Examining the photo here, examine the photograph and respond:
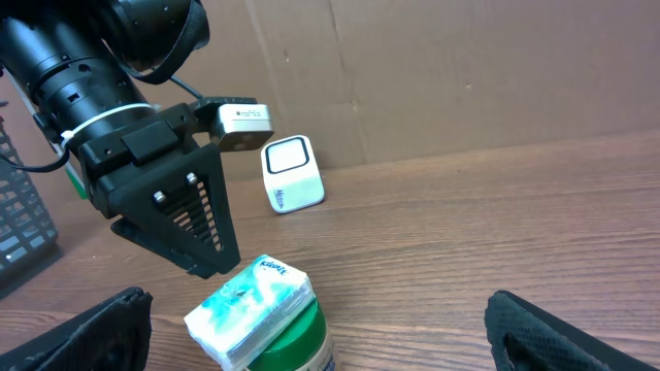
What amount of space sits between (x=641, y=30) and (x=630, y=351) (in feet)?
1.460

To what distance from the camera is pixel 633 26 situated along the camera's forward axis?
1.478 ft

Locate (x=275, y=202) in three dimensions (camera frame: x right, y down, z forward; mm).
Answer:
(-83, 30, 541)

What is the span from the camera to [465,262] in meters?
0.352

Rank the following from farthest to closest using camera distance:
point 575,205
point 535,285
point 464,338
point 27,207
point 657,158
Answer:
1. point 27,207
2. point 657,158
3. point 575,205
4. point 535,285
5. point 464,338

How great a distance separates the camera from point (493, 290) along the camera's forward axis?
311 millimetres

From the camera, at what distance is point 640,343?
0.238 m

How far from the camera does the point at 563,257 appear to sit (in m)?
0.325

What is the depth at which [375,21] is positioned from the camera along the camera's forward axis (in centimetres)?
53.1

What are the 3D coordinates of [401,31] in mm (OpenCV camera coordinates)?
(118, -242, 528)

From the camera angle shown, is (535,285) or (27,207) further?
(27,207)

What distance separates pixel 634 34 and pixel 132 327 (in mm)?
644

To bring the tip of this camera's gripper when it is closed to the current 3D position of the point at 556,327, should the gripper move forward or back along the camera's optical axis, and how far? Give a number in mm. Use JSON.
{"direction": "back", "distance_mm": 24}

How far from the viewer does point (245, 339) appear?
0.201 metres

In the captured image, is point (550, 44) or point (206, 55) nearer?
point (550, 44)

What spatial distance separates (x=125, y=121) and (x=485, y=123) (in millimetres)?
533

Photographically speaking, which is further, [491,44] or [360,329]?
[491,44]

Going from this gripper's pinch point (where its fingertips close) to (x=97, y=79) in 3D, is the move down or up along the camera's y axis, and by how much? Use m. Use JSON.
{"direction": "up", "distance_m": 0.099}

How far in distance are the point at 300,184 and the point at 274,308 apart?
331 millimetres

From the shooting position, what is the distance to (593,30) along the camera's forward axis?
0.463 m

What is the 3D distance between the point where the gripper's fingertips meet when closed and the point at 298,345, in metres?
0.137

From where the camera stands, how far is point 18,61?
195 mm

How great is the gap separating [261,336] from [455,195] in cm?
35.5

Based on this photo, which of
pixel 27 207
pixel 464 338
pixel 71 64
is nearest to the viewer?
pixel 71 64

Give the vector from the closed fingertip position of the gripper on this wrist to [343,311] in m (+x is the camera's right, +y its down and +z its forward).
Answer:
(0.017, 0.093, 0.240)

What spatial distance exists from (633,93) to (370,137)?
0.397 metres

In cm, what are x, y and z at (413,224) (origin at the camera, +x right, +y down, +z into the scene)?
(11.2, 5.2, 43.7)
